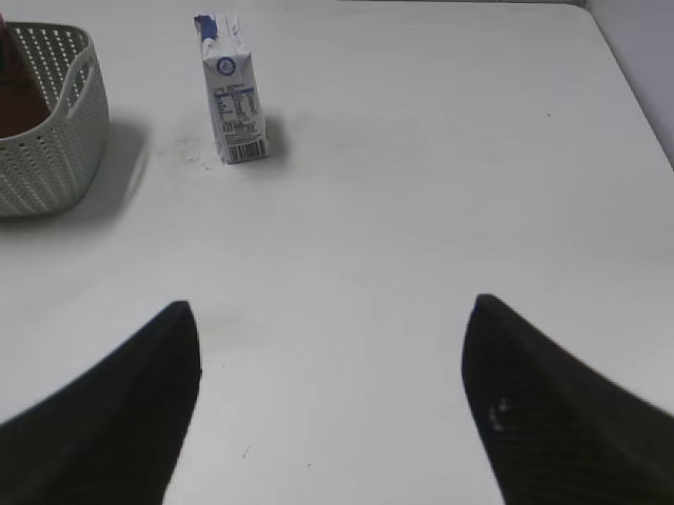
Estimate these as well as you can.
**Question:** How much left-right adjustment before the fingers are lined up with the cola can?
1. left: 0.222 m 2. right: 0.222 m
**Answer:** 1

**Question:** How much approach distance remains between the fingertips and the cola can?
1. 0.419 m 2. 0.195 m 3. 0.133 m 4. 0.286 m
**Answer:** 4

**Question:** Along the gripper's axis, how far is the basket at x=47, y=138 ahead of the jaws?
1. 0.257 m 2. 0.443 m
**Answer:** 1

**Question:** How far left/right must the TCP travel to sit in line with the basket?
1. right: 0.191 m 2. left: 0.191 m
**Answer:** 2

